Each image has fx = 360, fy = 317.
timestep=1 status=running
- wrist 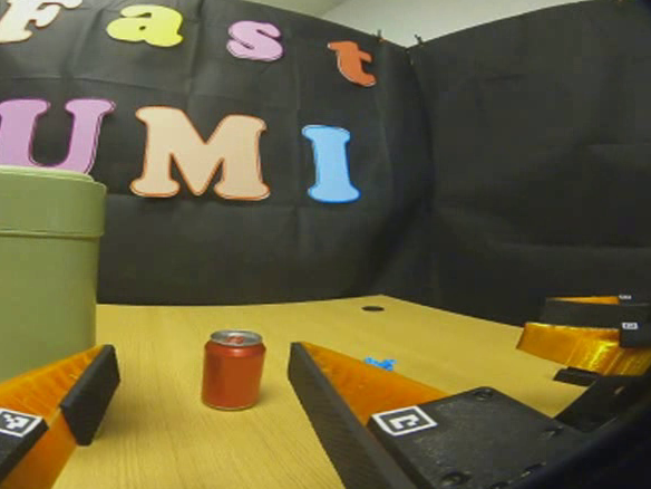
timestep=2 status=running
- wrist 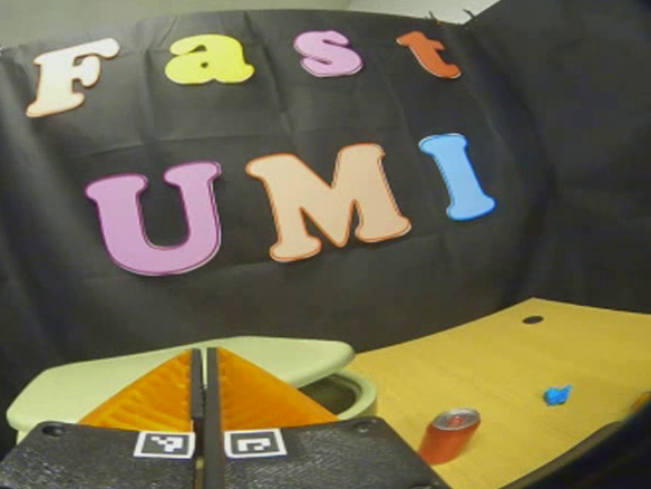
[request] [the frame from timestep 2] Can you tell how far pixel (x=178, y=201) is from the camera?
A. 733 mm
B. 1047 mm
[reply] A. 733 mm
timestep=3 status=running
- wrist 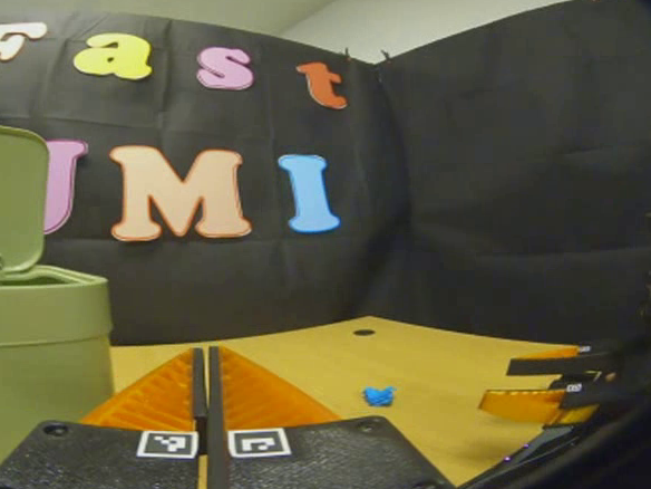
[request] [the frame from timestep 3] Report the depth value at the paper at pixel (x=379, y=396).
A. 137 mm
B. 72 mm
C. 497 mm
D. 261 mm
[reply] C. 497 mm
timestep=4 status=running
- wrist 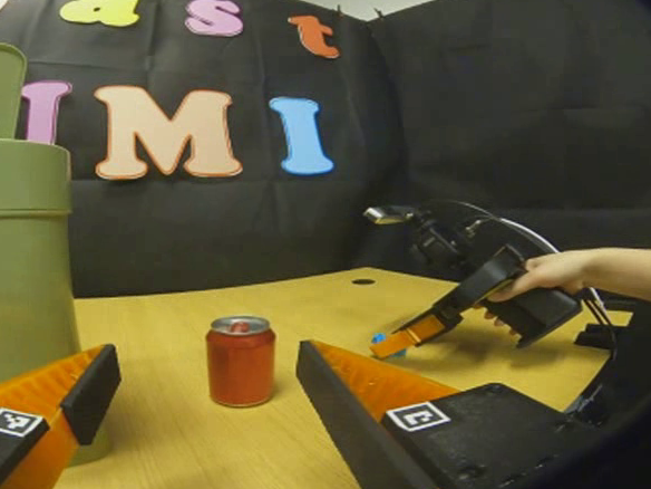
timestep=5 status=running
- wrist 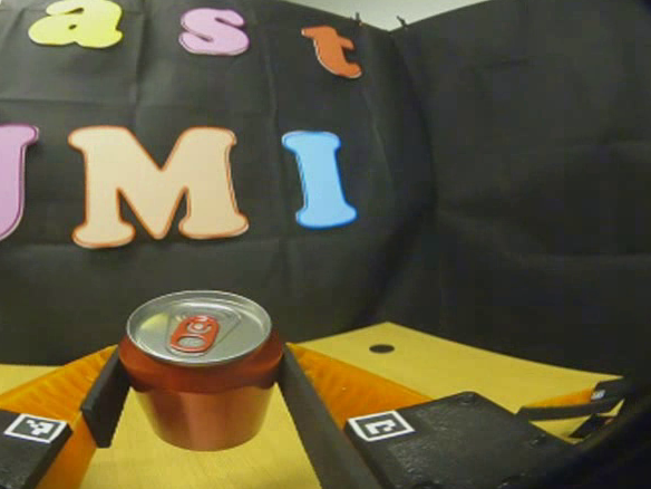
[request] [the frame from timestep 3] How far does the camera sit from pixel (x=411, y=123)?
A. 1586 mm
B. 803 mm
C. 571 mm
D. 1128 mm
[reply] D. 1128 mm
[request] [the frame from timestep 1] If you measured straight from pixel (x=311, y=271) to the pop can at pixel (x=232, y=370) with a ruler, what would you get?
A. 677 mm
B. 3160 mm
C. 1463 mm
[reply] A. 677 mm
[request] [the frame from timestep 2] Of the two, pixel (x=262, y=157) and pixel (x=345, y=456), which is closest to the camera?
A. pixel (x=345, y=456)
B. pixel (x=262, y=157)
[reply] A. pixel (x=345, y=456)
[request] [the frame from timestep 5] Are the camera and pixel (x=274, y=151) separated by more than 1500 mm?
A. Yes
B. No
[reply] B. No
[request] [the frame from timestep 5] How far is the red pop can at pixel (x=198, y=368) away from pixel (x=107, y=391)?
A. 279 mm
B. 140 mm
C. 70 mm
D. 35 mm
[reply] D. 35 mm
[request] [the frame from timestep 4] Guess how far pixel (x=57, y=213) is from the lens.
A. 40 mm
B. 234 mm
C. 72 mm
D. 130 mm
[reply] D. 130 mm
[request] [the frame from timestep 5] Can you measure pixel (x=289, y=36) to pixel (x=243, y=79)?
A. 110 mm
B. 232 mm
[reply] B. 232 mm
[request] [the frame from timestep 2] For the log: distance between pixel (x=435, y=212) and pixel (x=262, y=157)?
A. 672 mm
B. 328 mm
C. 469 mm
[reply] C. 469 mm
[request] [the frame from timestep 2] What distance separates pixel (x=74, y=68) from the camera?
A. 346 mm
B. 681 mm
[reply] B. 681 mm
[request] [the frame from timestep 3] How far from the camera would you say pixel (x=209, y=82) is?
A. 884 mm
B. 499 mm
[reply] A. 884 mm
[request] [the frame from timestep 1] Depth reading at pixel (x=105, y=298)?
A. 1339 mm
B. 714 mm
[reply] B. 714 mm
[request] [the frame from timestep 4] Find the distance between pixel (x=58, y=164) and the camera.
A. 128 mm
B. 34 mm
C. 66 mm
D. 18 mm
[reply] A. 128 mm
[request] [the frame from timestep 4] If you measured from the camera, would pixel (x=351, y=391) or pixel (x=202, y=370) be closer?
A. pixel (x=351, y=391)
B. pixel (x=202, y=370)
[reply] A. pixel (x=351, y=391)
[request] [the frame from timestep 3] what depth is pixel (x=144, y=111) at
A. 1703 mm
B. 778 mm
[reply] B. 778 mm
